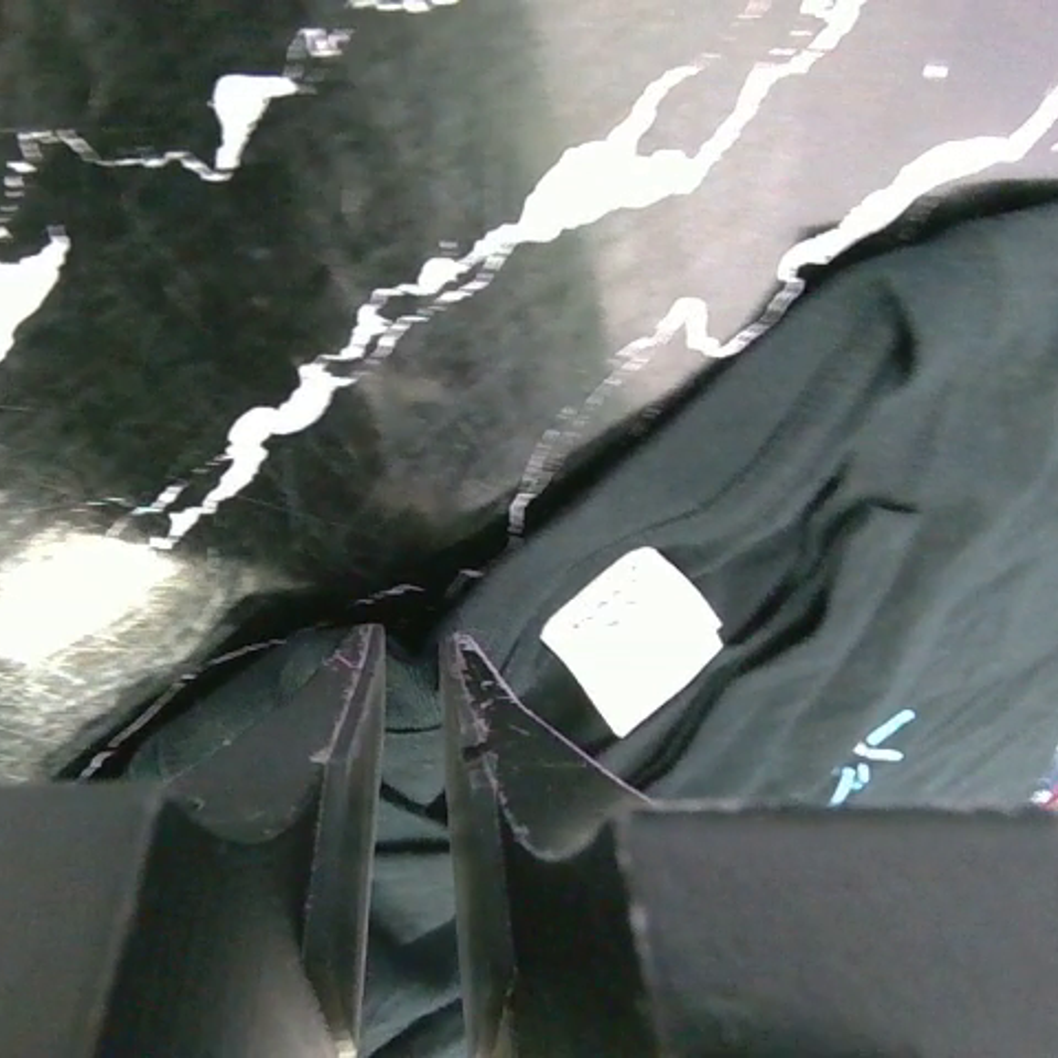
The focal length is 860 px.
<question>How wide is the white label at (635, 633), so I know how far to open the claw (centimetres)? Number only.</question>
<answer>3.3</answer>
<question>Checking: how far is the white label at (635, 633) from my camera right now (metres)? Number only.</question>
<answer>0.182</answer>
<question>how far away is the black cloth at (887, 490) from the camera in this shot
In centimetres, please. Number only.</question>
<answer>19.8</answer>
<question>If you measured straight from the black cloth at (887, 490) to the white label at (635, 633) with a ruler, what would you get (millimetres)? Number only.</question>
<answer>72</answer>
